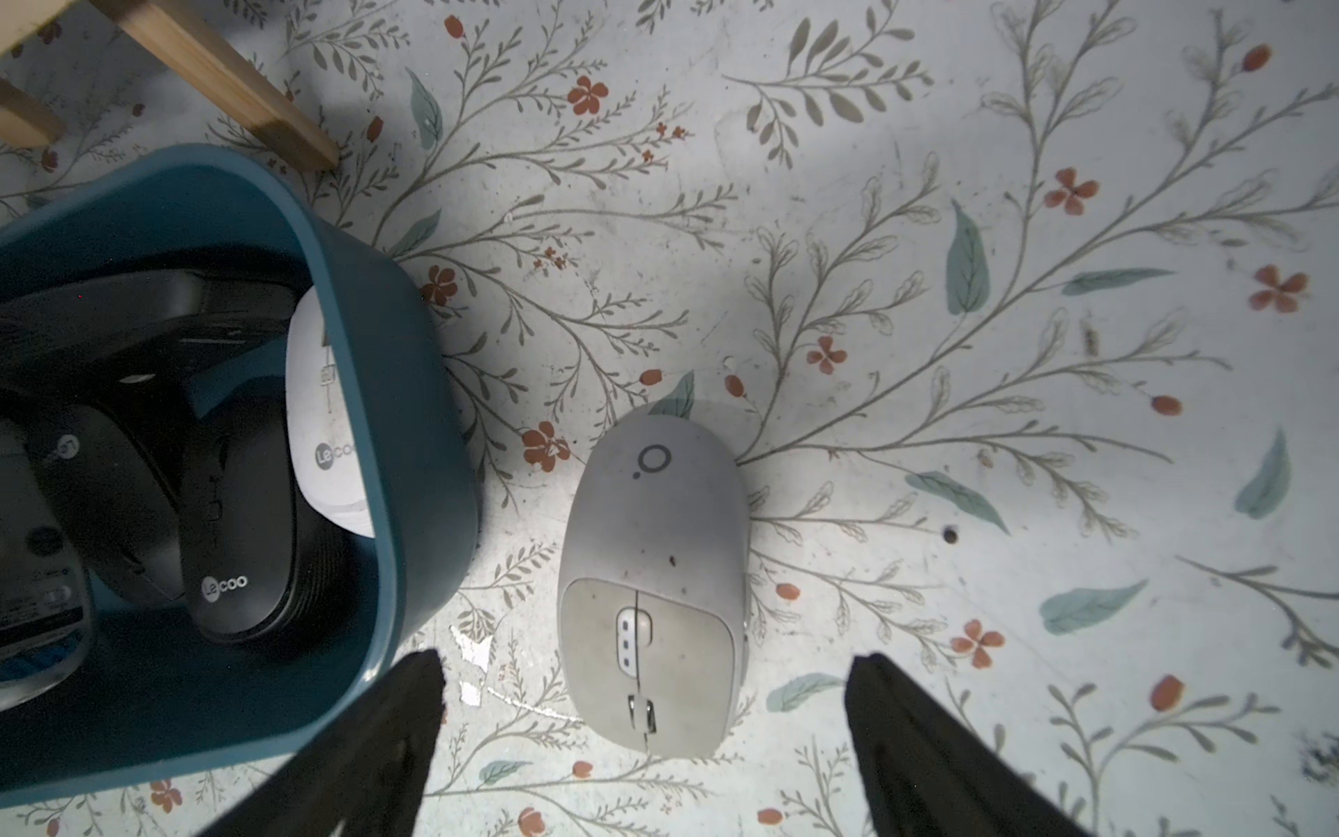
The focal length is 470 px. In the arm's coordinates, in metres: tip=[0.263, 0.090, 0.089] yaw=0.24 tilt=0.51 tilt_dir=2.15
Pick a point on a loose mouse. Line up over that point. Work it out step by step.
Loose mouse: pixel (653, 552)
Going straight down, the gripper lands at: (681, 598)
Gap right in the picture ≈ -0.009 m
Gap up in the picture ≈ 0.011 m
Picture right, in the arm's axes = (cos(yaw), sin(yaw)) = (cos(0.24), sin(0.24)) = (0.971, 0.238)
Picture up, in the arm's axes = (-sin(yaw), cos(yaw)) = (-0.238, 0.971)
Move = gap right × picture right + gap up × picture up = -0.009 × (0.971, 0.238) + 0.011 × (-0.238, 0.971) = (-0.011, 0.009) m
New position = tip + move = (0.263, 0.090) + (-0.011, 0.009) = (0.252, 0.099) m
Distance to move = √((-0.011)² + 0.009²) = 0.014 m
Already lined up (within 0.02 m)? 0.014 < 0.02, so yes
